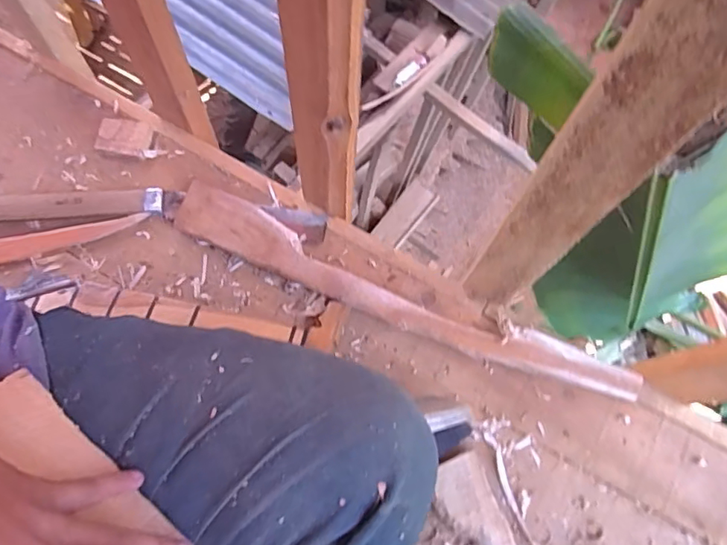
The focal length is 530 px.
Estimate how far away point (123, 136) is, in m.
0.619
